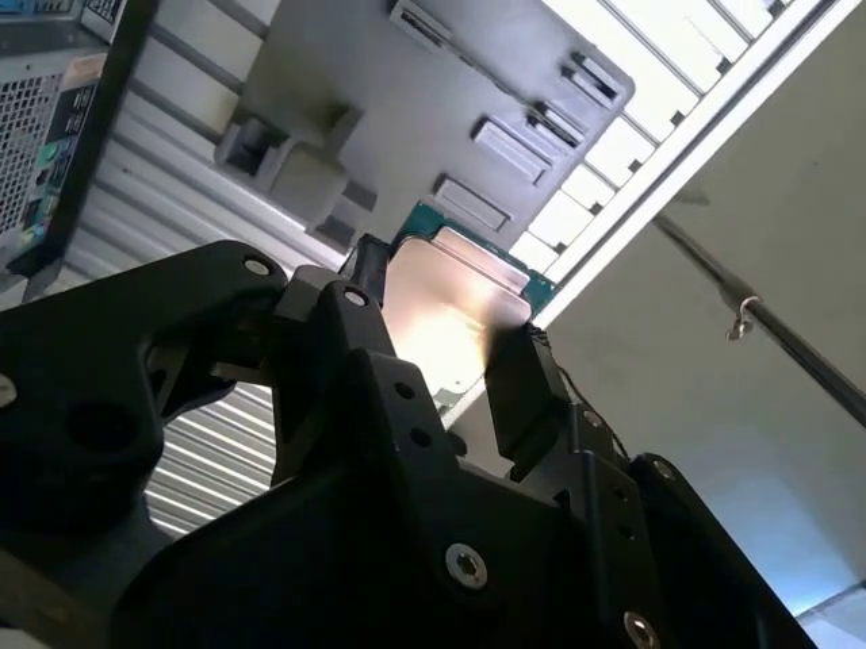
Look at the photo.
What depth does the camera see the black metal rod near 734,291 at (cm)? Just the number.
55.7
